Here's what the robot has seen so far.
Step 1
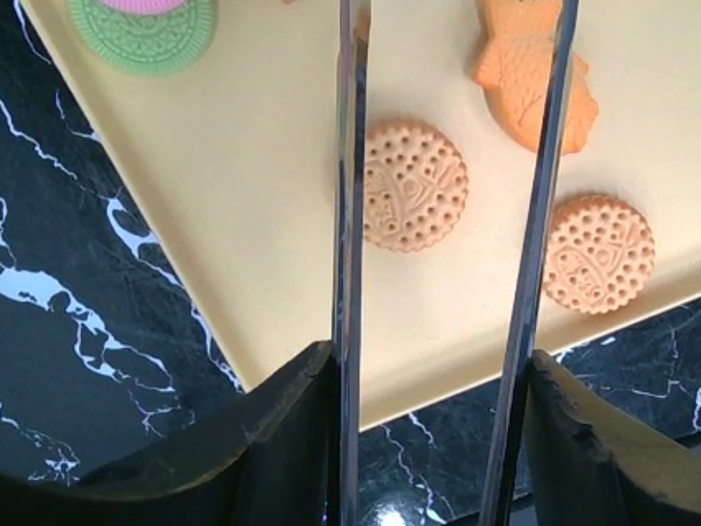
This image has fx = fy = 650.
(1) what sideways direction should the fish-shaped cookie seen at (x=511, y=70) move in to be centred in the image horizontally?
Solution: Left
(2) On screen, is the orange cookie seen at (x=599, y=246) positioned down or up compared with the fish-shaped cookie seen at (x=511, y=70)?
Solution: Down
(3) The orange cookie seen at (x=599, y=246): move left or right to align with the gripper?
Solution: Left
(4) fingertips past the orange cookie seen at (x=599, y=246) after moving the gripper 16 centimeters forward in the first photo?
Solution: Yes
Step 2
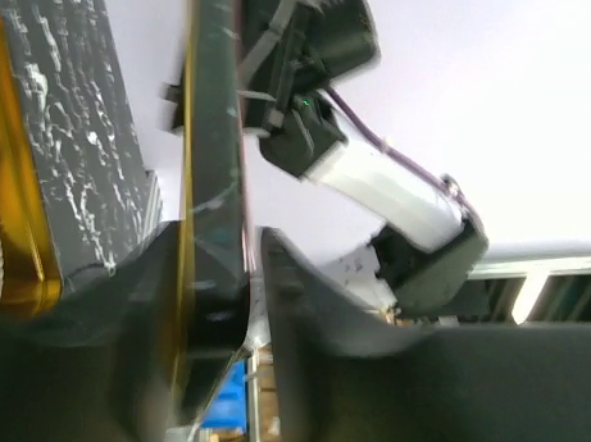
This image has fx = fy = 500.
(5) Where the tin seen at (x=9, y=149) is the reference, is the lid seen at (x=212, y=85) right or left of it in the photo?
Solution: Right
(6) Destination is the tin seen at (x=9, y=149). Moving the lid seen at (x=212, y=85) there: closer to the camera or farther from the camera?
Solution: Farther
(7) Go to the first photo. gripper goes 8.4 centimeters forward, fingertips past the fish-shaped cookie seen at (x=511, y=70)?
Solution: No
